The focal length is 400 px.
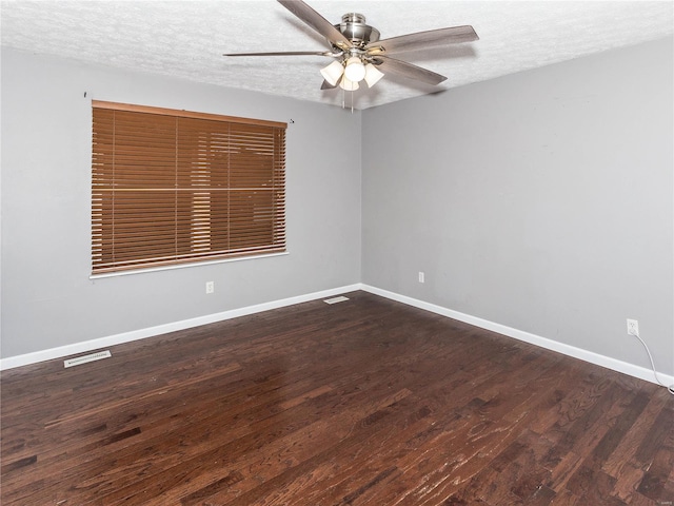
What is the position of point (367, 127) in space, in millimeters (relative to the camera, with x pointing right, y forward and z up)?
(376, 4949, 1576)

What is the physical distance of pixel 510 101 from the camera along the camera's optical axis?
11.4ft

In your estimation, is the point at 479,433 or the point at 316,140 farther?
the point at 316,140

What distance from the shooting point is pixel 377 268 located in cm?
500

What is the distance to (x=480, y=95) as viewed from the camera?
370 cm

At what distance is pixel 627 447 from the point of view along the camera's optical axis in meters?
2.09

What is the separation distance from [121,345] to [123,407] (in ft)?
3.64

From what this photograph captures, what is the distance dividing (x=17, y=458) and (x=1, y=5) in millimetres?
2420

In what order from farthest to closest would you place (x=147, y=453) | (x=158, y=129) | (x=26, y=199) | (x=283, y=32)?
(x=158, y=129) → (x=26, y=199) → (x=283, y=32) → (x=147, y=453)

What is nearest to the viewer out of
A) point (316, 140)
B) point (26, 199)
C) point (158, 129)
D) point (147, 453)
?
point (147, 453)

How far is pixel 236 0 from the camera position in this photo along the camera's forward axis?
2.12 m

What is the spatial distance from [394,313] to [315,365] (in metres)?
1.50

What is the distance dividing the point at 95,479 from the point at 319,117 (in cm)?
393

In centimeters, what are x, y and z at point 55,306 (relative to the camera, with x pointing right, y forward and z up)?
(-224, 314, -42)

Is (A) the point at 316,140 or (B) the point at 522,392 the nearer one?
(B) the point at 522,392

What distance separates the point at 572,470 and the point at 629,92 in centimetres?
252

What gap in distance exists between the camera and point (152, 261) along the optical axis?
3600 millimetres

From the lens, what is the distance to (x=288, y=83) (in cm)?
373

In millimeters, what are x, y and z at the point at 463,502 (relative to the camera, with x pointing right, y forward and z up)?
(553, 1722, -1085)

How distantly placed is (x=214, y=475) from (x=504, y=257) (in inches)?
116

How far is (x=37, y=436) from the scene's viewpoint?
85.0 inches

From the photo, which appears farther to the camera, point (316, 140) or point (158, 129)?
point (316, 140)

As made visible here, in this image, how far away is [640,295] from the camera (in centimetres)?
282
